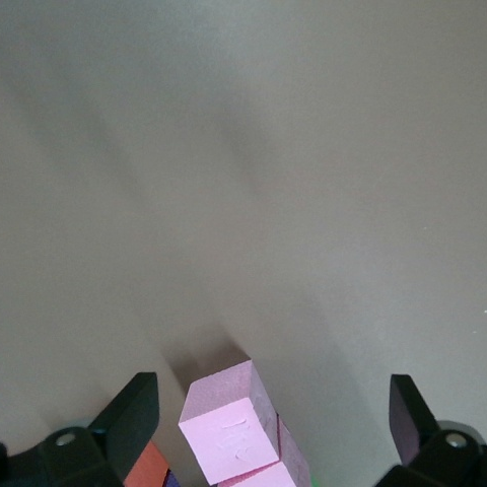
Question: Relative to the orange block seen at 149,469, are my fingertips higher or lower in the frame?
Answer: The fingertips are higher in the frame.

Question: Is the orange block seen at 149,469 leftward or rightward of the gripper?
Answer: Left.

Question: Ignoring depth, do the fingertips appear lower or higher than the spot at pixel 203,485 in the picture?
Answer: The fingertips are higher in the picture.

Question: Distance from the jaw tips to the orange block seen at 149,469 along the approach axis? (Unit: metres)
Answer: Roughly 0.164 m.

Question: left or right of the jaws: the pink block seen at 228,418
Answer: I'd say left.

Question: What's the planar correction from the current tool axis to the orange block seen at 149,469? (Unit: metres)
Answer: Move 0.120 m left and 0.146 m down.

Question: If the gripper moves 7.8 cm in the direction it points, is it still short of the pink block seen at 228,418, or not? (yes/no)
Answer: Yes.

